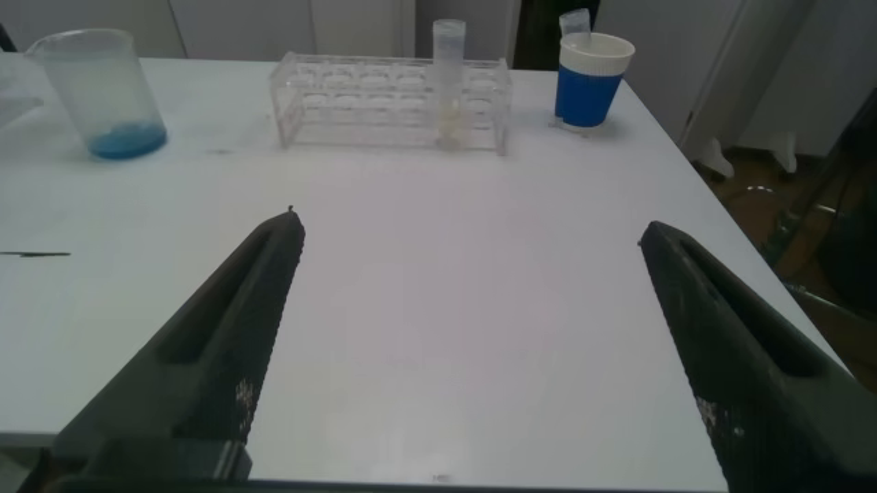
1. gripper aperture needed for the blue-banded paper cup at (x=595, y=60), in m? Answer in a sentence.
A grasp on the blue-banded paper cup at (x=595, y=60) requires a jaw opening of about 0.064 m.
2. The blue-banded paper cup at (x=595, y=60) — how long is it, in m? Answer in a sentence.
Measured end to end, the blue-banded paper cup at (x=595, y=60) is approximately 0.105 m.
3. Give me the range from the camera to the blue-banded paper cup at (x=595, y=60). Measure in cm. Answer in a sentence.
In this image, the depth of the blue-banded paper cup at (x=595, y=60) is roughly 45.3 cm.
